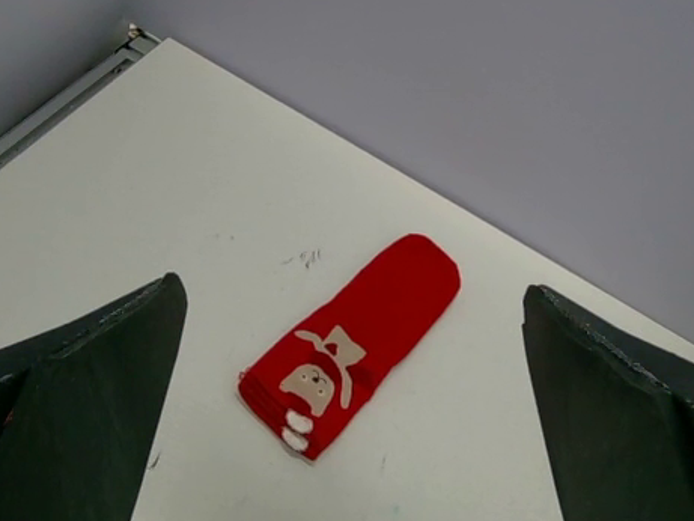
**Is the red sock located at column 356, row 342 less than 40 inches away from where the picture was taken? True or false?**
true

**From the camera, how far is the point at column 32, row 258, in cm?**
44.5 centimetres

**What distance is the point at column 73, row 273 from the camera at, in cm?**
45.1 centimetres

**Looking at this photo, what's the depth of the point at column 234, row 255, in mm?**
514 millimetres

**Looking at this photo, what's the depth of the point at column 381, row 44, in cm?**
56.6 centimetres

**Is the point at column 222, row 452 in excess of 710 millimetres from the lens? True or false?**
false

